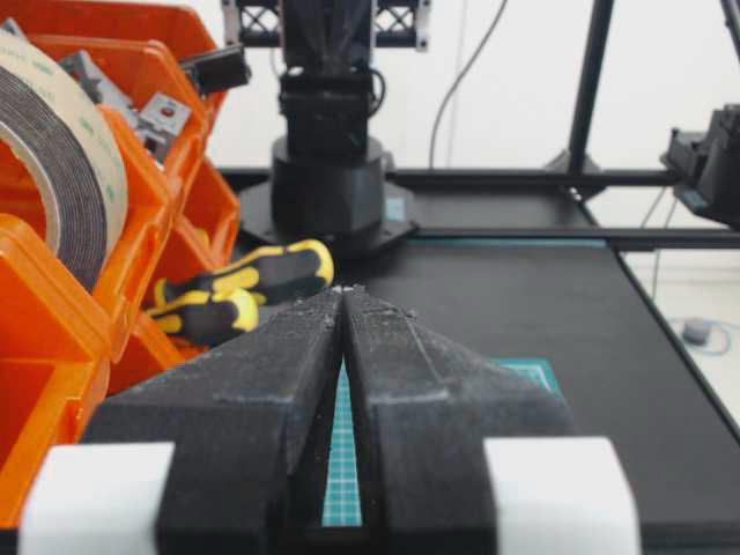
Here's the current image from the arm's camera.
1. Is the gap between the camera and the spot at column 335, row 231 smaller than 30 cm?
No.
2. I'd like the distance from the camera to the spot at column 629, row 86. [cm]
193.5 cm.
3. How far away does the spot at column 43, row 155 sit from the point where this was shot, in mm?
234 mm.
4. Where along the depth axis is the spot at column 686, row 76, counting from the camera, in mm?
1943 mm.
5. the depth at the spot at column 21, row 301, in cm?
20.2 cm.
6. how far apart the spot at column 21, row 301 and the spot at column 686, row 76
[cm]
206.1 cm.
